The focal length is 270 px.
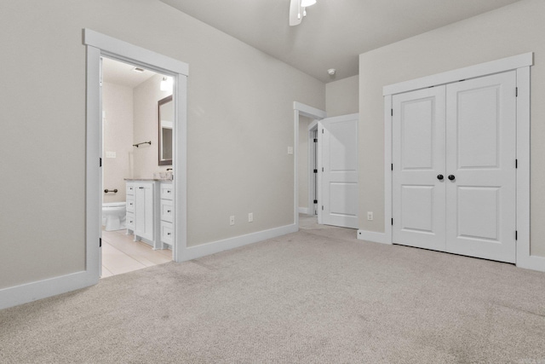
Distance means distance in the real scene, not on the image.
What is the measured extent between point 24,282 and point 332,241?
125 inches

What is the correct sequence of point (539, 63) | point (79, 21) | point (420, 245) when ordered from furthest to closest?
point (420, 245) > point (539, 63) > point (79, 21)

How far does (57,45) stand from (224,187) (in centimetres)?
196

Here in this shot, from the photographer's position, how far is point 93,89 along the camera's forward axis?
7.24 feet

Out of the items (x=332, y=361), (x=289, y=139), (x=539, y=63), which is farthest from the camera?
(x=289, y=139)

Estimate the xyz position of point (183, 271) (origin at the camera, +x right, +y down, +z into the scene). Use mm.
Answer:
(-835, 839, 2537)

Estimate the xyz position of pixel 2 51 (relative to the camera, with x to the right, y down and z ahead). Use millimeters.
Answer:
(-1833, -884, 1833)

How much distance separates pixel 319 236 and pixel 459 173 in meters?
1.94

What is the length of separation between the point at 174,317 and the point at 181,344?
0.31m

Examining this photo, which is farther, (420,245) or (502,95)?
(420,245)

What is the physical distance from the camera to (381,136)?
3.67m

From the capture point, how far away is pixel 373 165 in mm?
3752

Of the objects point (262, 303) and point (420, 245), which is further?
point (420, 245)

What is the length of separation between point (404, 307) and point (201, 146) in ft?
7.96

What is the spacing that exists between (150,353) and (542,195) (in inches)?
138

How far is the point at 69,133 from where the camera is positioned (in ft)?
6.90

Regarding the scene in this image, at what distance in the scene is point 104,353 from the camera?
1.35m

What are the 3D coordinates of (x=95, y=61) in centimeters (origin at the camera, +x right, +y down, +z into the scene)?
(-145, -99, 222)

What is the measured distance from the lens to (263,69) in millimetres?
3783

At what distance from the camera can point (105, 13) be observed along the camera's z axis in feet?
7.50

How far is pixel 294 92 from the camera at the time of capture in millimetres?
4305

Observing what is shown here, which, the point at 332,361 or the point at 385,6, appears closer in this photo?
the point at 332,361

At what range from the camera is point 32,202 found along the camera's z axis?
1.95m
